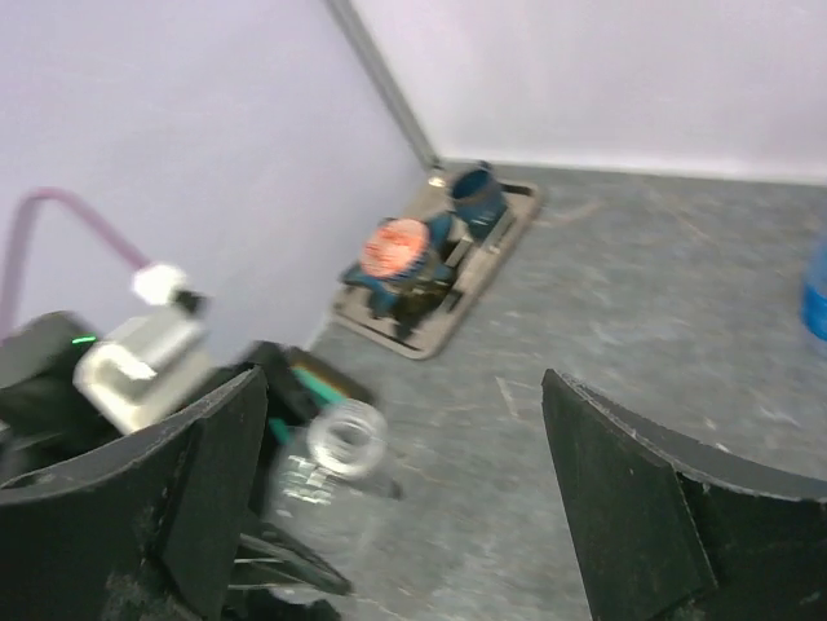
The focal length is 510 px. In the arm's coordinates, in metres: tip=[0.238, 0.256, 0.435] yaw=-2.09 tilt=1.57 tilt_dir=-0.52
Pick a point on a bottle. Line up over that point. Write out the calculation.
Bottle: at (334, 488)
Where the gripper would land: (637, 613)
Gap right in the picture ≈ -0.081 m
Gap up in the picture ≈ 0.011 m
Picture right, in the arm's axes = (cos(yaw), sin(yaw)) = (cos(-2.09), sin(-2.09)) = (-0.496, -0.868)
Picture up, in the arm's axes = (-sin(yaw), cos(yaw)) = (0.868, -0.496)
Move = gap right × picture right + gap up × picture up = -0.081 × (-0.496, -0.868) + 0.011 × (0.868, -0.496) = (0.050, 0.065) m
Goal = tip + move = (0.238, 0.256) + (0.050, 0.065) = (0.288, 0.321) m
Distance to move = √(0.050² + 0.065²) = 0.082 m
Already lined up (within 0.02 m)? 0.082 ≥ 0.02, so no
